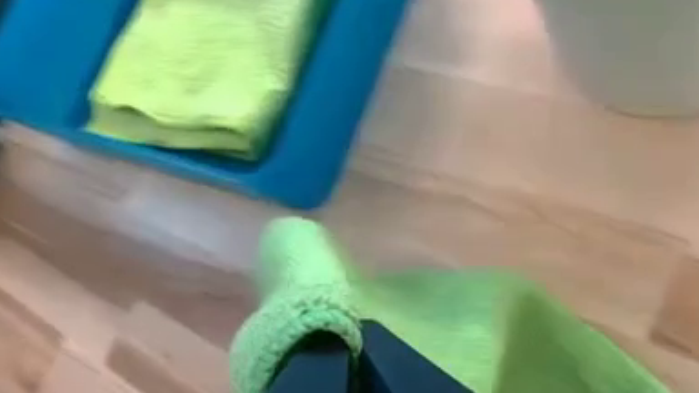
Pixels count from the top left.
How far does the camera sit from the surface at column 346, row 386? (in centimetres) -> about 7.7 centimetres
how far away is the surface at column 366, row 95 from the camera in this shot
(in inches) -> about 12.8 inches
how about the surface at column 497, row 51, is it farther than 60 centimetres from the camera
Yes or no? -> no
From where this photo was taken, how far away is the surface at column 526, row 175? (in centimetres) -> about 28.1 centimetres
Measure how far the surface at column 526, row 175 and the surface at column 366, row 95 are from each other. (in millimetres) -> about 96 millimetres
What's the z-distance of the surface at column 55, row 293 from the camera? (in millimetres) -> about 368 millimetres
